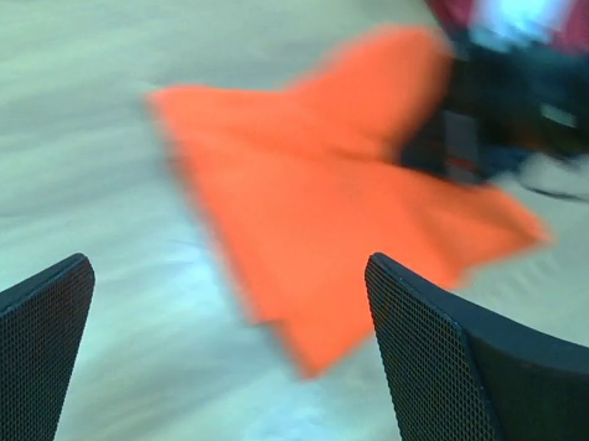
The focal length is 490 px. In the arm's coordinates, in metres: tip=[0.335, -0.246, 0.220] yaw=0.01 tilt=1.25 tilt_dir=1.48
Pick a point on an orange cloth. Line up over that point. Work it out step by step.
Orange cloth: at (294, 180)
Going straight down, the gripper lands at: (153, 328)
Error right in the picture ≈ 0.102 m
Error up in the picture ≈ 0.117 m
Picture right, in the arm's axes = (cos(yaw), sin(yaw)) = (cos(0.01), sin(0.01)) = (1.000, 0.010)
Picture up, in the arm's axes = (-sin(yaw), cos(yaw)) = (-0.010, 1.000)
Move = error right · picture right + error up · picture up = 0.102 · (1.000, 0.010) + 0.117 · (-0.010, 1.000) = (0.101, 0.118) m
Goal = tip + move = (0.335, -0.246) + (0.101, 0.118) = (0.436, -0.128) m
Length of the move = √(0.101² + 0.118²) = 0.155 m
Lined up before the move (within 0.02 m)? 0.155 ≥ 0.02, so no
